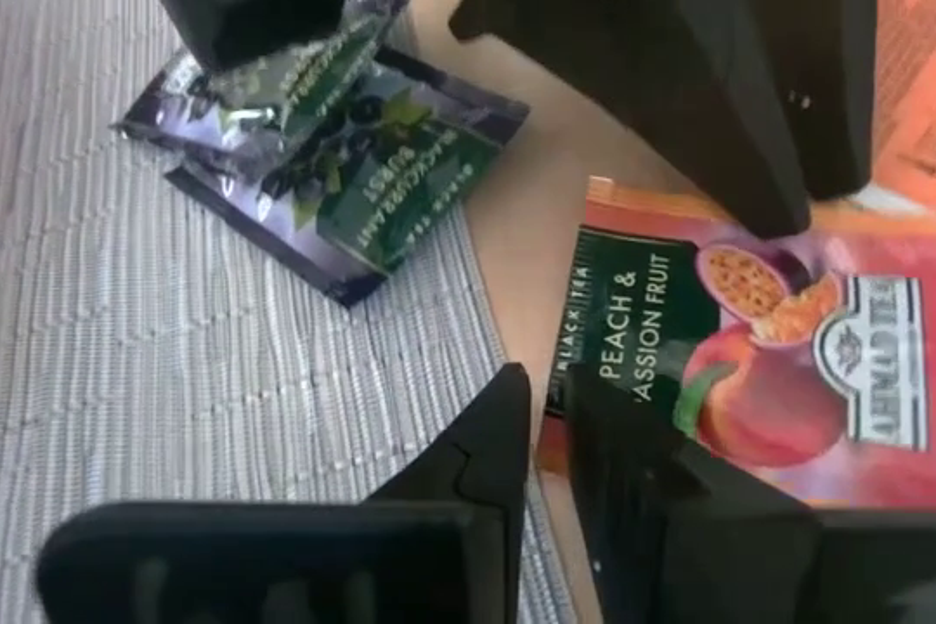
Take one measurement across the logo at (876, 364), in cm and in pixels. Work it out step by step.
Physical size ~ 2.0 cm
Edge pixels: (818, 368), (923, 362)
Apparent size = sqrt((923 - 818)**2 + (368 - 362)**2) = 105 px
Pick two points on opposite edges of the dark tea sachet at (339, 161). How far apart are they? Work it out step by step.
Physical size ~ 6.2 cm
Edge pixels: (260, 245), (428, 68)
Apparent size = sqrt((428 - 260)**2 + (245 - 68)**2) = 244 px
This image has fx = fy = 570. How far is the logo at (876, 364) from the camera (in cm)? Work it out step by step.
Depth = focal length * physical size / apparent size = 570 * 2.0 / 105 = 10.9 cm
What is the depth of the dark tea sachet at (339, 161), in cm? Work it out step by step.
Depth = focal length * physical size / apparent size = 570 * 6.2 / 244 = 14.5 cm
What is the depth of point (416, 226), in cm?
12.9
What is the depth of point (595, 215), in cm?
13.0
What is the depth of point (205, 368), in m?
0.129
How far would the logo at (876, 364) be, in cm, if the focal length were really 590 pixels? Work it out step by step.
Depth = focal length * physical size / apparent size = 590 * 2.0 / 105 = 11.2 cm
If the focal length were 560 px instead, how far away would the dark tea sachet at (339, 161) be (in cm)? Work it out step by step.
Depth = focal length * physical size / apparent size = 560 * 6.2 / 244 = 14.2 cm
